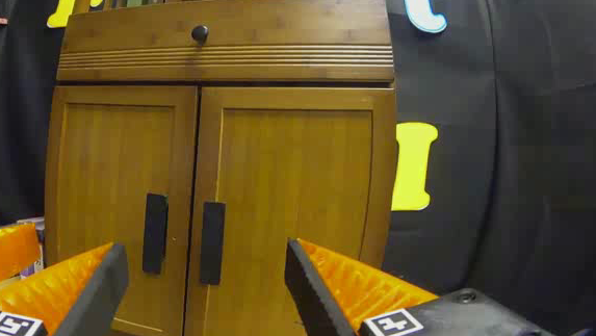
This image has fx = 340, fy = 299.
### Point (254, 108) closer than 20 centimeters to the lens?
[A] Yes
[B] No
B

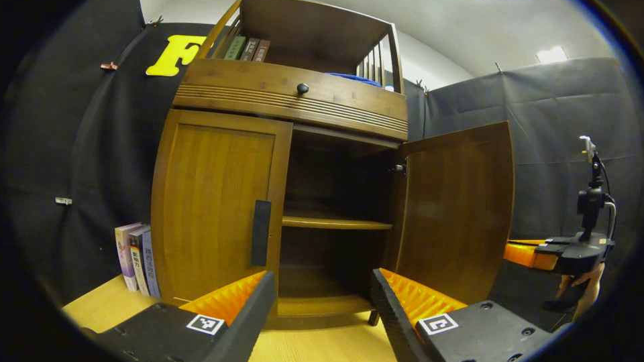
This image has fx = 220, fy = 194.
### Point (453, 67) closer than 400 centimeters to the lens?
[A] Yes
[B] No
A

